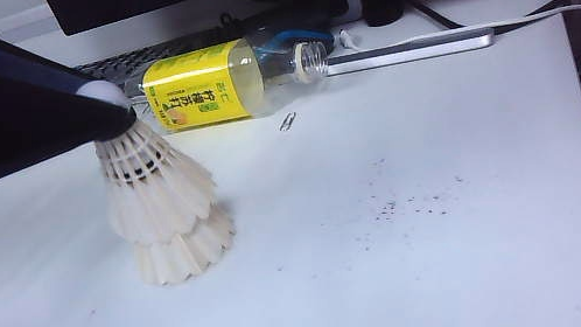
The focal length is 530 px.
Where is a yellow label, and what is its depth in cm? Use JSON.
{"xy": [189, 88], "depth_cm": 43.4}
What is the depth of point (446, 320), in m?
0.216
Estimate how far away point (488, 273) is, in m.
0.227
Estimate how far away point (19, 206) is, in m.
0.463
